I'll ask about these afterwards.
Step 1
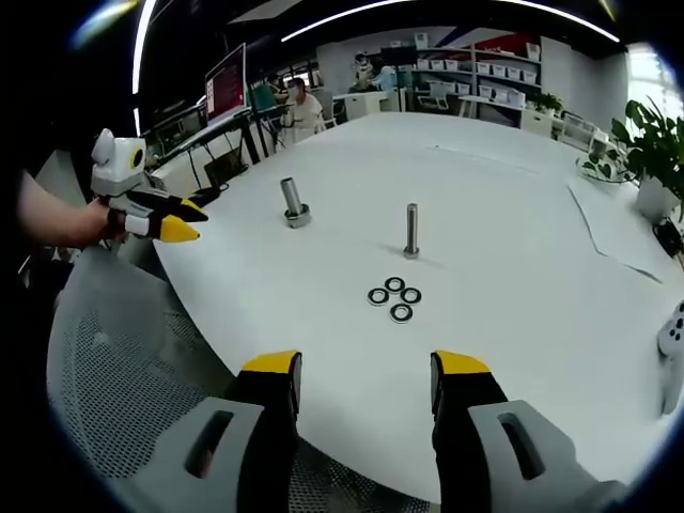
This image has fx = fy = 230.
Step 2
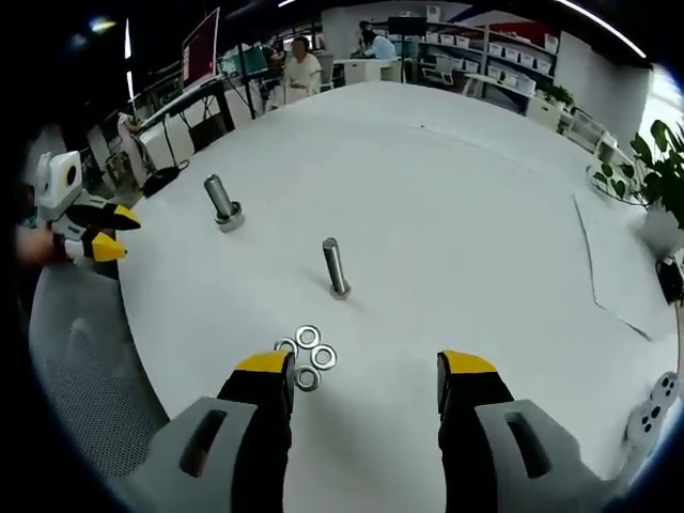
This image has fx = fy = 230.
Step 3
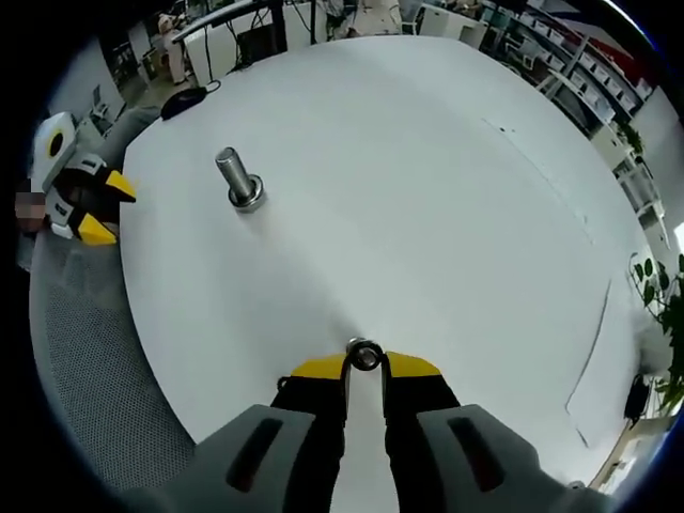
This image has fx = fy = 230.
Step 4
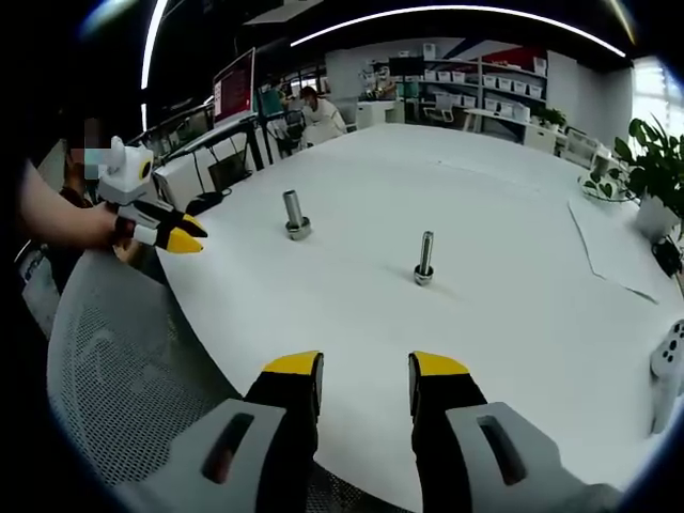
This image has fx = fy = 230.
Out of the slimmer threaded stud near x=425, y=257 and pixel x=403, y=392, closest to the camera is pixel x=403, y=392.
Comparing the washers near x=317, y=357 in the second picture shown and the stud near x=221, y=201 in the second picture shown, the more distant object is the stud.
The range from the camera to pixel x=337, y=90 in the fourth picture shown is 468.5 cm.
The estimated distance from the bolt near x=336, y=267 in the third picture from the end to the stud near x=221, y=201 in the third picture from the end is 16.6 cm.
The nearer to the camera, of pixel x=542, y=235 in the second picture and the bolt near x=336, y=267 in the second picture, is the bolt near x=336, y=267 in the second picture.
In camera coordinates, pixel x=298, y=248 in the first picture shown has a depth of 27.6 cm.
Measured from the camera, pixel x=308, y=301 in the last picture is 22.8 cm away.
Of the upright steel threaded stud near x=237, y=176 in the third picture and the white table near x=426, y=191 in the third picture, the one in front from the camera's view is the upright steel threaded stud.
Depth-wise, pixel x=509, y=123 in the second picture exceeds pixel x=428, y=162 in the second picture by 17.8 cm.
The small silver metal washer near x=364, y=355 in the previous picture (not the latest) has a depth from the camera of 12.2 cm.
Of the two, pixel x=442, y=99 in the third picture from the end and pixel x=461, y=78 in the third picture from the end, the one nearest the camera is pixel x=442, y=99 in the third picture from the end.
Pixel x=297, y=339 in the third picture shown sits 16.3 cm from the camera.
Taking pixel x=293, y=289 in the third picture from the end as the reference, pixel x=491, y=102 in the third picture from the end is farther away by 282.2 cm.
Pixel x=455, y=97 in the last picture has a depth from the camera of 396.6 cm.
